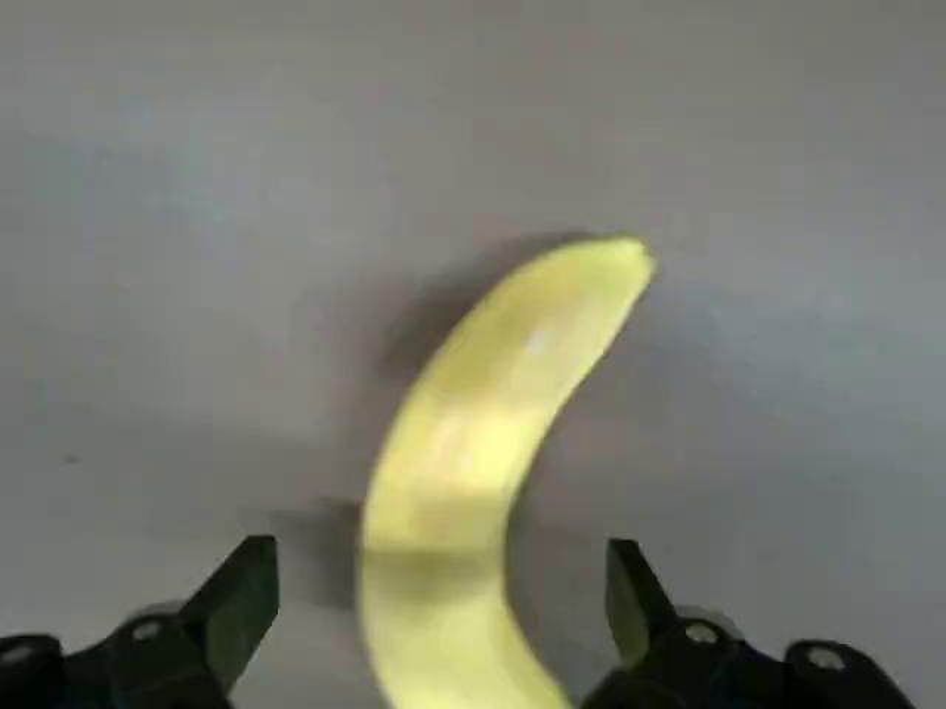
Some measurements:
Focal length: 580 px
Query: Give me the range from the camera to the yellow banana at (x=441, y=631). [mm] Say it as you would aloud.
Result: One hundred sixty-four millimetres
